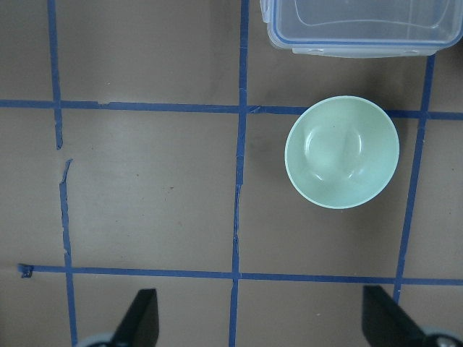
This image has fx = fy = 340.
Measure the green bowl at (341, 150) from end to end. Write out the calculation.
Actual size ≈ 13.2 cm
Edges: (285, 152), (398, 152)
Apparent size = 398 − 285 = 113 px
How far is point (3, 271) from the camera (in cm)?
49.2
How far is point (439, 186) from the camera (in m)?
0.460
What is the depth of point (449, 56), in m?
0.424
